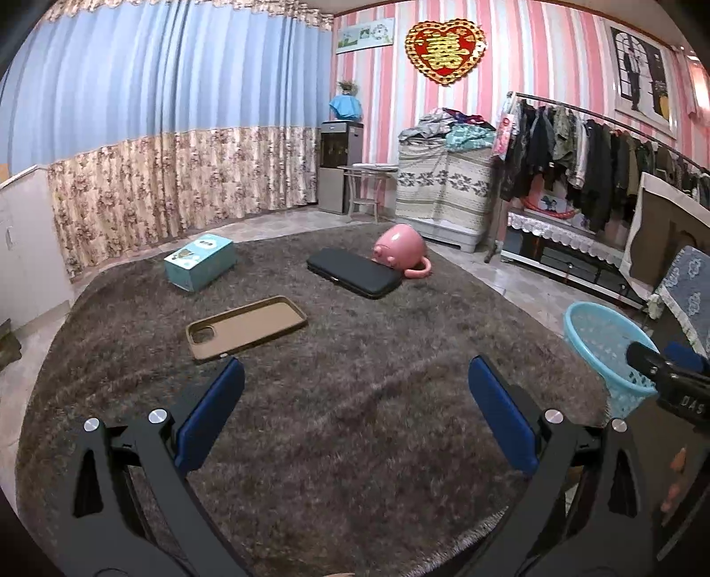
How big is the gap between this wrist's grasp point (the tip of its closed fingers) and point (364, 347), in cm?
17.5

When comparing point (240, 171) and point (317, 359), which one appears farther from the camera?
point (240, 171)

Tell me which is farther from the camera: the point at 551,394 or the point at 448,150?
the point at 448,150

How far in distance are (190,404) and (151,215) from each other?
8.064 feet

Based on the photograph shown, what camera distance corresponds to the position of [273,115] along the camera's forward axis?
7.630ft

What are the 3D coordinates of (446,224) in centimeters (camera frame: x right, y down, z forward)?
(73.2, -46.4, 208.0)

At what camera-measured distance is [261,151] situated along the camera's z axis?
95.40 inches

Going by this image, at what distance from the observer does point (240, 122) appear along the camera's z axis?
2.114m

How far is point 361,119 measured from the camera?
8.728ft

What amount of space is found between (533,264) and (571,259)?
33.2cm

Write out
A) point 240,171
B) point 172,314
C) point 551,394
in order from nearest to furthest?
point 551,394
point 172,314
point 240,171

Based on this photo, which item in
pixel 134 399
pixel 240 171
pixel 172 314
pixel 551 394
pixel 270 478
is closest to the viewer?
pixel 270 478

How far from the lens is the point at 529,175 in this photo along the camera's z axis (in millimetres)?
1641

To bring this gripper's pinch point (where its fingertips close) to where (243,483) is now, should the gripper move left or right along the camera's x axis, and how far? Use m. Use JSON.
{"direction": "left", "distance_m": 0.082}

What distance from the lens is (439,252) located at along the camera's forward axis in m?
2.040

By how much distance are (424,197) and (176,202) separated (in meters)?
2.117

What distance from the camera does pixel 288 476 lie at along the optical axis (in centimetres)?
16.1

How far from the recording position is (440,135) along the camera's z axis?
1.842 meters

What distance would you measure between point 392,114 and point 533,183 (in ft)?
5.144

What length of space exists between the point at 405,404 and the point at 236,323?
0.227 meters

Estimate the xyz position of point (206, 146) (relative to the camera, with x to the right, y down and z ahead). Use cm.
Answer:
(-132.5, -121.8, 196.3)

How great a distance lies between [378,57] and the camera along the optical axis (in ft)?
7.310

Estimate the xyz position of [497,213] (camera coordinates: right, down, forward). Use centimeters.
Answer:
(120.5, -58.3, 204.0)

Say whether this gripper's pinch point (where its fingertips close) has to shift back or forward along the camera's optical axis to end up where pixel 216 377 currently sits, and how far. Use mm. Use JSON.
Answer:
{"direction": "back", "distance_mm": 45}

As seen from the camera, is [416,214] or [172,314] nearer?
[172,314]

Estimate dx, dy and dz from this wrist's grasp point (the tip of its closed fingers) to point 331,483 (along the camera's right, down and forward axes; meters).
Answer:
(-0.016, 0.110, 0.029)

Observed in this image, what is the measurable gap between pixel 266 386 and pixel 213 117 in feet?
8.413
